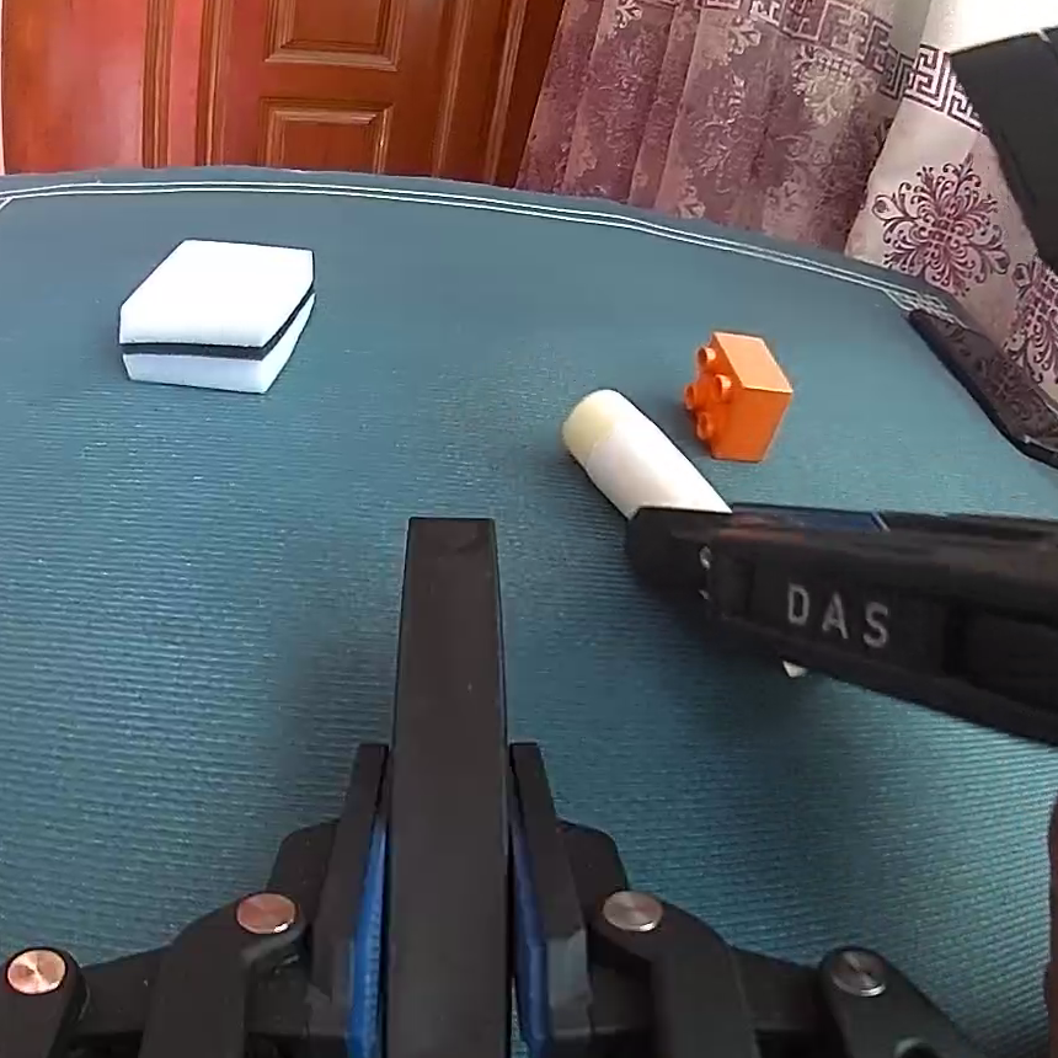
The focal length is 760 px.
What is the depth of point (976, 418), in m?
0.32
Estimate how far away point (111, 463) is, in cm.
19.6
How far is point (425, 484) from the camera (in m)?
0.21
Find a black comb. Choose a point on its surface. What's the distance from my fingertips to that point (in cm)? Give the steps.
Where the fingertips would meet: pixel (443, 771), depth ≈ 13.1 cm
Black comb: pixel (447, 719), depth ≈ 10.7 cm
Forward = object depth - fingertip depth = 10.7 - 13.1 = -2.4 cm
Right of the fingertips ≈ 0.1 cm
Down from the fingertips ≈ -1.4 cm
Distance = √(forward² + right² + down²) = √((-2.4)² + 0.1² + (-1.4)²) = 2.8 cm
